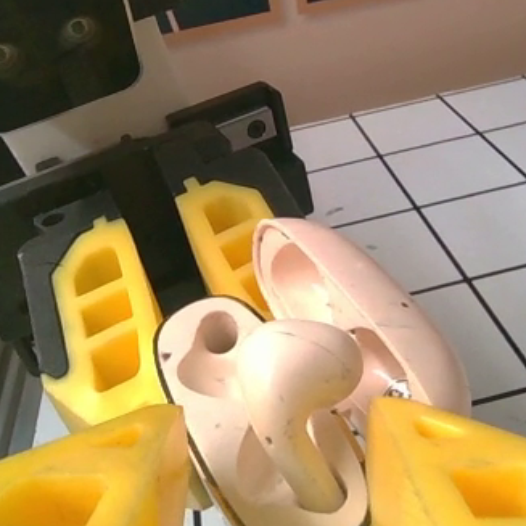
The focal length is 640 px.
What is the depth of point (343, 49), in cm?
74.5
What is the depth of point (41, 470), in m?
0.071
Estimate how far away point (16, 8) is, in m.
0.127
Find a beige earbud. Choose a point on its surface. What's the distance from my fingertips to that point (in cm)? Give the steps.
Where the fingertips would meet: pixel (274, 434), depth: about 9.3 cm
Beige earbud: pixel (298, 369), depth: about 8.8 cm
Forward = object depth - fingertip depth = 8.8 - 9.3 = -0.5 cm
Right of the fingertips: about 0.3 cm
Down from the fingertips: about -1.1 cm
Total distance = sqrt(forward^2 + right^2 + down^2) = sqrt((-0.5)^2 + 0.3^2 + (-1.1)^2) = 1.2 cm
